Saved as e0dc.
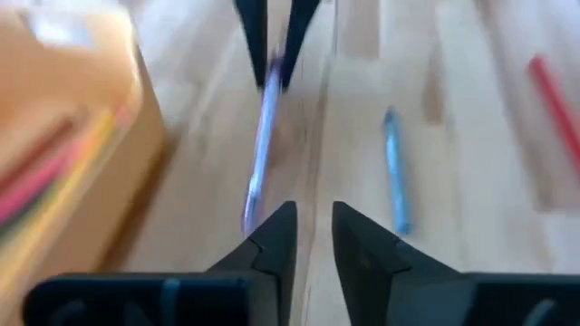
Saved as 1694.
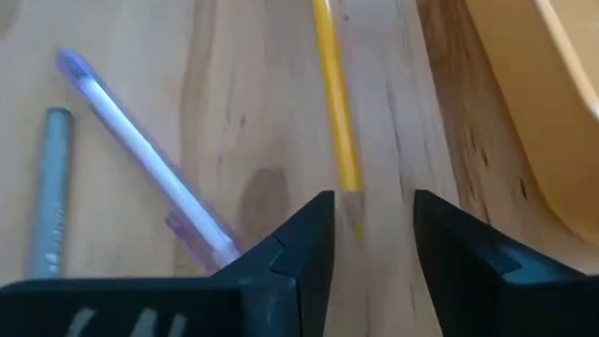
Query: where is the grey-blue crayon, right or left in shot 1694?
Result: Left
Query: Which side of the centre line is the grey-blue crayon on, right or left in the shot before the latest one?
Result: Right
